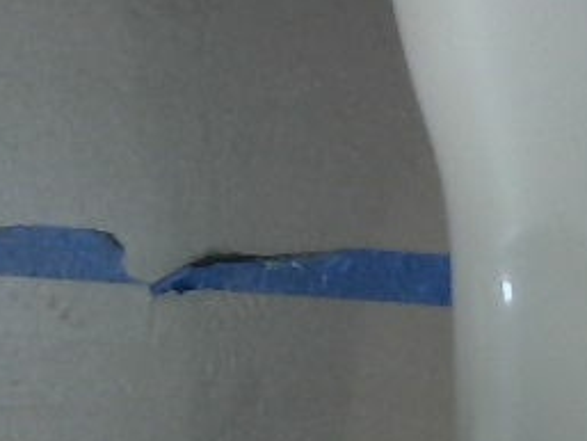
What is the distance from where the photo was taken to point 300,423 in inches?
7.93

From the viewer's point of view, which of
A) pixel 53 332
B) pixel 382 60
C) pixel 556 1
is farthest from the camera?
pixel 53 332

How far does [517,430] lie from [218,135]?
8.5cm

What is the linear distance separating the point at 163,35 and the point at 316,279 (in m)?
0.049

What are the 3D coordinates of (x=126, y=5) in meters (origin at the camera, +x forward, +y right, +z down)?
(0.183, -0.027, -0.035)

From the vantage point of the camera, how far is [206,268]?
0.194 metres

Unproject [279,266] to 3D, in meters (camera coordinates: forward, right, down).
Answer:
(0.193, -0.002, 0.008)

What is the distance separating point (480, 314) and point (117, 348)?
0.095m

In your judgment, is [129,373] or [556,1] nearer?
[556,1]

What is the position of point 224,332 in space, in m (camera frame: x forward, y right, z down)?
(0.198, -0.012, 0.021)

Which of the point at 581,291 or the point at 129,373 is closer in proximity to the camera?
the point at 581,291

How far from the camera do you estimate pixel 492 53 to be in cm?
12.0

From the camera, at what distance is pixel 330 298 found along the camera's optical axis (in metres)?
0.193

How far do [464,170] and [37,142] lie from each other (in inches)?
3.67

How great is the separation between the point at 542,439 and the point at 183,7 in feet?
0.320

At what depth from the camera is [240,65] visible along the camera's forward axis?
18.3 centimetres

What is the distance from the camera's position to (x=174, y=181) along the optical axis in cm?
19.1

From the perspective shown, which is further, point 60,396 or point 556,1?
point 60,396

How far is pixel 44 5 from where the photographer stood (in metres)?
0.185

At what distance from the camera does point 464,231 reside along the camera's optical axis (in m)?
0.127

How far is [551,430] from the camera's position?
122mm

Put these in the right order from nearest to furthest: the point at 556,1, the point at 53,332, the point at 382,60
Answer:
the point at 556,1 → the point at 382,60 → the point at 53,332
